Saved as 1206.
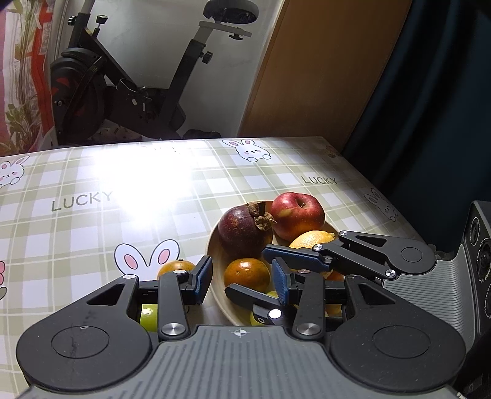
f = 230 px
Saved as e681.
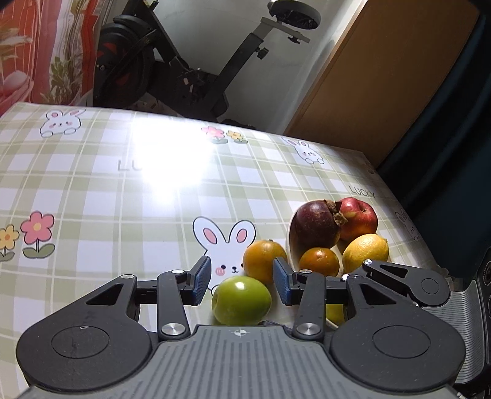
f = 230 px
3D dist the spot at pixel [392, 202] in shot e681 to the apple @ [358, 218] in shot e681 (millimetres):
314
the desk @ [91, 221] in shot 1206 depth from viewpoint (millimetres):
233
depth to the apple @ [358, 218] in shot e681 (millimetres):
269
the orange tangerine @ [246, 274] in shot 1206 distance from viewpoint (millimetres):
199
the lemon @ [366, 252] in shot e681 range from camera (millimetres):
233
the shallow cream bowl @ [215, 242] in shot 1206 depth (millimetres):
236
